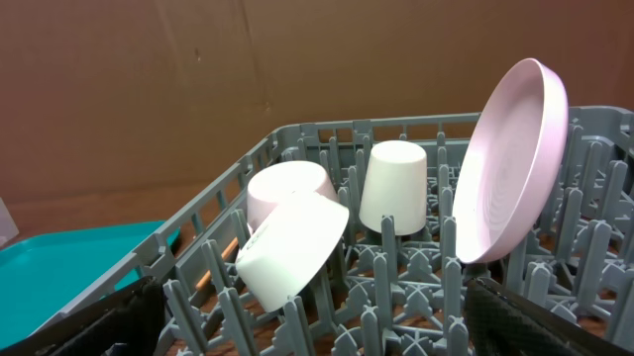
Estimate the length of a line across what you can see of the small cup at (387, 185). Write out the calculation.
Real size: about 6.4 cm
Opposite edges: (364, 183), (426, 191)
Size in pixels = sqrt((426 - 364)^2 + (191 - 183)^2) = 63 px
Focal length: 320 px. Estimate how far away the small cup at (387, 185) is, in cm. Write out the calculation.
Depth = focal length * real size / size in pixels = 320 * 6.4 / 63 = 32.5 cm
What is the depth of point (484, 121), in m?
0.350
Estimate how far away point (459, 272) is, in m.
0.219
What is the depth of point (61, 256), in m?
0.485
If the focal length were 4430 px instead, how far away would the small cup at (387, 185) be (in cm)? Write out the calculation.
Depth = focal length * real size / size in pixels = 4430 * 6.4 / 63 = 450.0 cm
